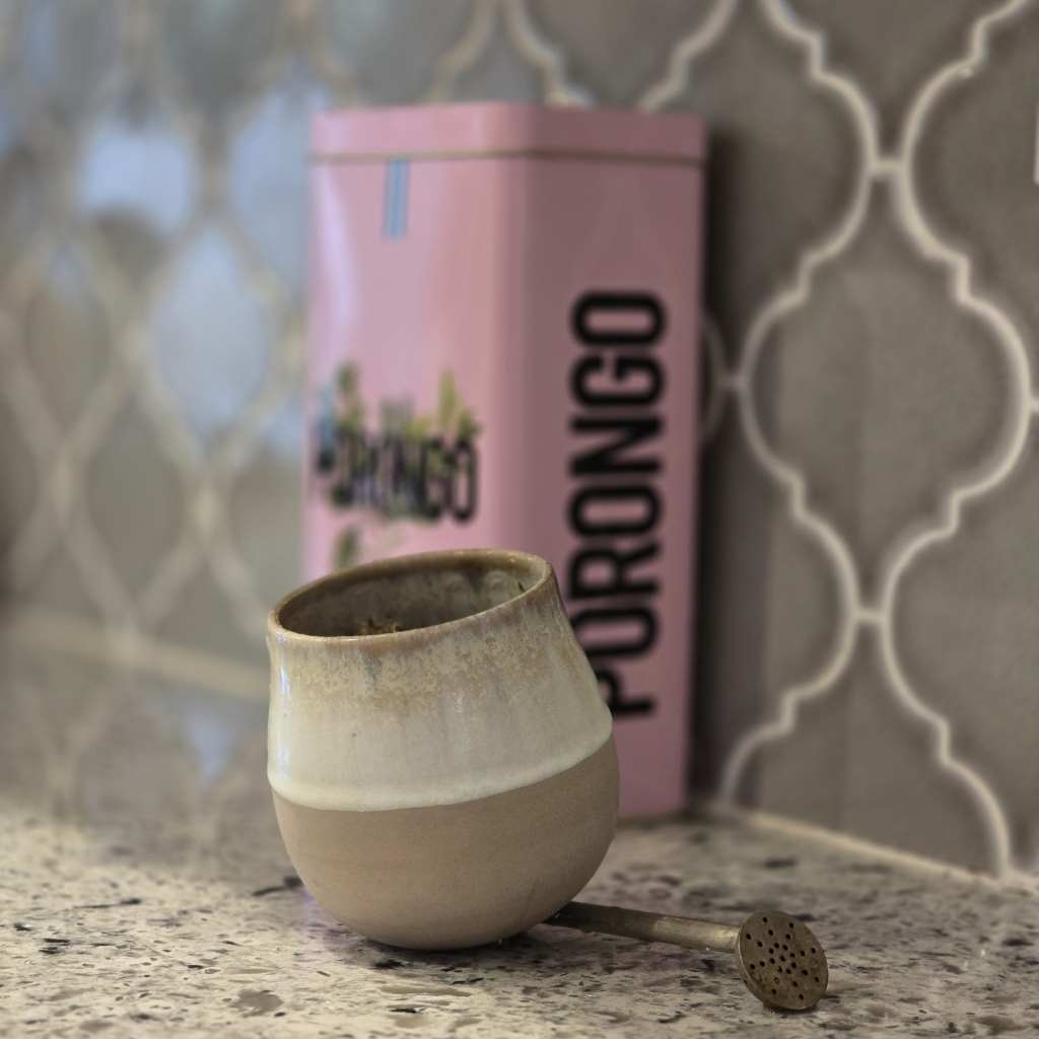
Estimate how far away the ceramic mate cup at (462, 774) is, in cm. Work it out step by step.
Edges: (443, 551), (443, 948)
Actual size: about 13.0 cm
Apparent size = 948 - 551 = 397 px
Focal length: about 1620 px
Distance from the camera = focal length * actual size / apparent size = 1620 * 13.0 / 397 = 53.0 cm
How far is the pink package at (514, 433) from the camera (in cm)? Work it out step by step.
Edges: (648, 115), (630, 818)
Actual size: about 31.7 cm
Apparent size = sqrt((648 - 630)^2 + (818 - 115)^2) = 703 px
Distance from the camera = focal length * actual size / apparent size = 1620 * 31.7 / 703 = 73.0 cm
